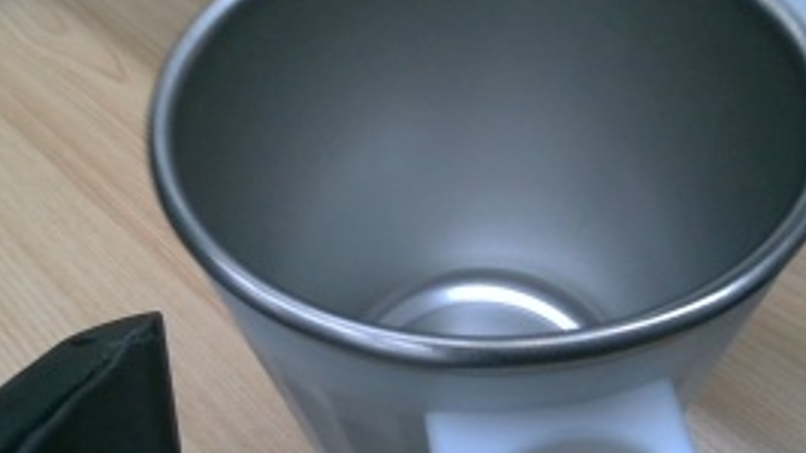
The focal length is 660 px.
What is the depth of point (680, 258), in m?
0.118
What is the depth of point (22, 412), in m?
0.063
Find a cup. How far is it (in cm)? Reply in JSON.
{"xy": [499, 116], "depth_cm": 13.1}
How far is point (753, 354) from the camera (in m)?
0.172
